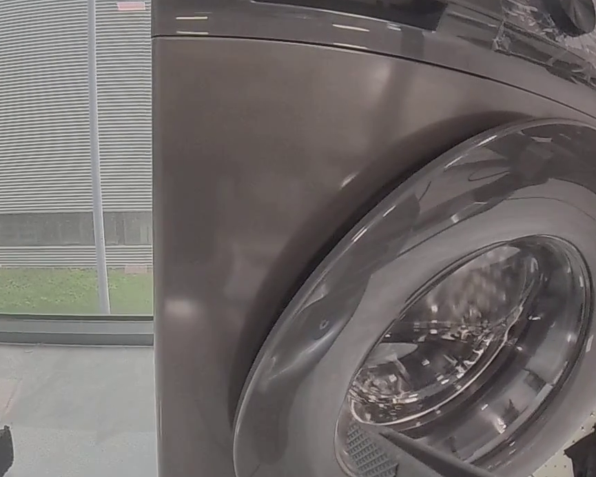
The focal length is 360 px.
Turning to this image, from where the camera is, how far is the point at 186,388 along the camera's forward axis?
24.3 cm

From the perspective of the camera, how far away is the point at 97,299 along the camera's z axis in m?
0.931

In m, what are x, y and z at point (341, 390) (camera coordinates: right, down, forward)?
(0.035, 0.108, 0.256)

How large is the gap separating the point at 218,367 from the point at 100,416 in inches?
25.57

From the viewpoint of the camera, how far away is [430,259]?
0.781ft

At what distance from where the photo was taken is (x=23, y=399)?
0.638 metres

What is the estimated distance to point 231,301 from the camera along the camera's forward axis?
0.748 feet

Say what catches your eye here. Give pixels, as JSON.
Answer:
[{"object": "door", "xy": [463, 332]}]

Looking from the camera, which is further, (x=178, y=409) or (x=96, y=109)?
(x=96, y=109)

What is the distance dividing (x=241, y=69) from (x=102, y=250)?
879 mm

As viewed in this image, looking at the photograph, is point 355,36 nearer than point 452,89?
Yes

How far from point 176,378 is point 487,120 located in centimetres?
27.9

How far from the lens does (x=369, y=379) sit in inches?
16.40

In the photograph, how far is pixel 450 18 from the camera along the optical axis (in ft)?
0.670

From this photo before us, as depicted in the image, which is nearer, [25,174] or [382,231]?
[382,231]

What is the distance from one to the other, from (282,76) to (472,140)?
11.6 centimetres

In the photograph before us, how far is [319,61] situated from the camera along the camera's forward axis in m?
0.193

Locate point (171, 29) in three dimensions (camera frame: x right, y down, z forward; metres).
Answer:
(-0.059, -0.111, 0.164)
